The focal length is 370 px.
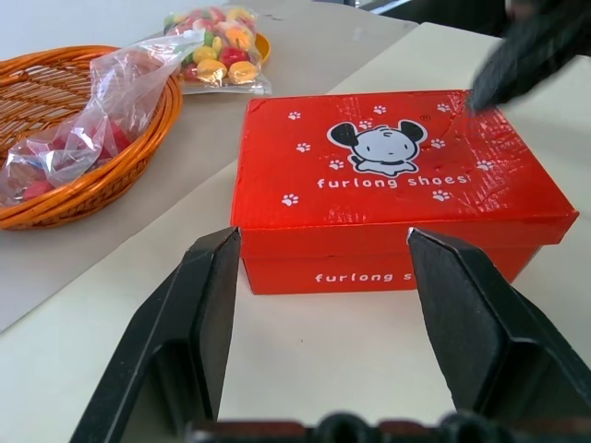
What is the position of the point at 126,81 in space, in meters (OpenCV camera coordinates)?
(-0.168, -0.140, 0.358)

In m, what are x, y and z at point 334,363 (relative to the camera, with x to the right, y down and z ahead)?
(0.024, 0.086, 0.224)

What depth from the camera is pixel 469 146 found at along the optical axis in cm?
22.9

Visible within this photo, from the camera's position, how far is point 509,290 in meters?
0.067

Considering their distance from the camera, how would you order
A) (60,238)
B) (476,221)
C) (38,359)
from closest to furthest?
(476,221)
(38,359)
(60,238)

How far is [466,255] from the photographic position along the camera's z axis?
0.076 metres

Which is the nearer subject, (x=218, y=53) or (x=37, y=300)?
(x=37, y=300)

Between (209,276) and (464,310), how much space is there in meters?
0.049

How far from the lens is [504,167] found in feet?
0.700

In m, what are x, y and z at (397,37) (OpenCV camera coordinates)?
(0.153, -0.282, 0.550)

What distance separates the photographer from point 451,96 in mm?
269

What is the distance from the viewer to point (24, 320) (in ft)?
0.881

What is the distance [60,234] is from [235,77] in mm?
252

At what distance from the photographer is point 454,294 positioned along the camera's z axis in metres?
0.074

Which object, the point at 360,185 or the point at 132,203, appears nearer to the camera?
the point at 360,185

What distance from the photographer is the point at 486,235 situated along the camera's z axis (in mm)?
197

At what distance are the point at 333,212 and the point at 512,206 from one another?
95mm

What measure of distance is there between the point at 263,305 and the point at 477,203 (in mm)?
150

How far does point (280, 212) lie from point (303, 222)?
0.59 inches

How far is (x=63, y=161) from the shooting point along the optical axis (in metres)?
0.285

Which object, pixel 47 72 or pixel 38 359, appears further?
pixel 47 72

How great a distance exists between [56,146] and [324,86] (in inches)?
12.13

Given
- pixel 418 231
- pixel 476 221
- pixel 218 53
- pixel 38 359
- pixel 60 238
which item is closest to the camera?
pixel 418 231
